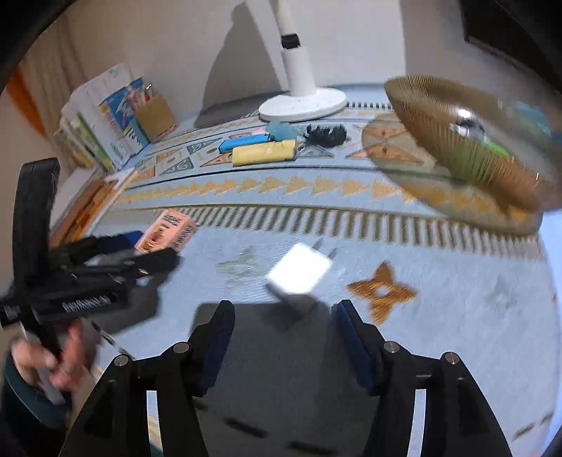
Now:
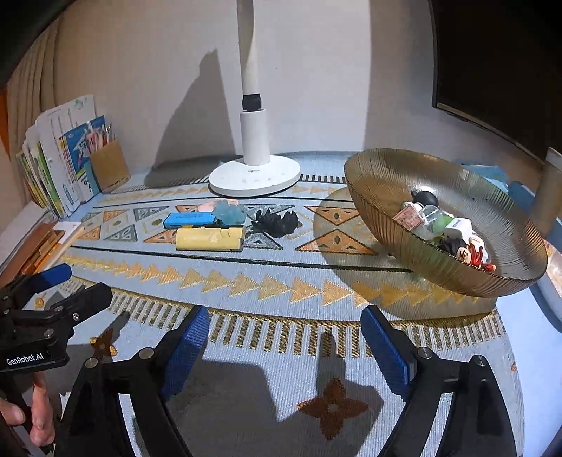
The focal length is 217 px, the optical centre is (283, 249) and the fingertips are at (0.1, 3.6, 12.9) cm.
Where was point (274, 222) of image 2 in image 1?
[324, 135]
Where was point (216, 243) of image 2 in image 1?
[271, 153]
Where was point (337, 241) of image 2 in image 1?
[384, 151]
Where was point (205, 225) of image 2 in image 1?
[259, 142]
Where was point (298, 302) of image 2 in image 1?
[349, 195]
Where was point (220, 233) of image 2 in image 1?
[274, 145]
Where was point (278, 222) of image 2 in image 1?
[328, 135]
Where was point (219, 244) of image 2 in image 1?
[274, 155]
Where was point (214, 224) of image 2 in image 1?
[267, 141]
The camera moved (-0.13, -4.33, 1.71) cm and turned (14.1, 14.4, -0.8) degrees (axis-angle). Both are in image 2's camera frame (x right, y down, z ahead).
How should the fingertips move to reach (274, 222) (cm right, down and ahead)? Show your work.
In image 1: (324, 135)
Lens distortion: too large to triangulate
Estimated depth ~ 23.4 cm
Right of the camera = (x - centre x) * depth / focal length = (274 - 283) * 23.4 / 217 = -1.0 cm
Down from the camera = (y - centre y) * depth / focal length = (222 - 249) * 23.4 / 217 = -2.9 cm
From the fingertips = (right, down, depth) - fingertips = (-1.0, -2.9, 23.4) - (0.1, 3.6, 12.9) = (-1.1, -6.5, 10.5) cm
Between the fingers? no
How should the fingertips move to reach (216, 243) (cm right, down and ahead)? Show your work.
In image 1: (271, 153)
Lens distortion: too large to triangulate
Estimated depth ~ 21.7 cm
Right of the camera ~ -7.0 cm
Down from the camera ~ -0.6 cm
From the fingertips = (right, down, depth) - fingertips = (-7.0, -0.6, 21.7) - (0.1, 3.6, 12.9) = (-7.1, -4.2, 8.8) cm
Between the fingers? no
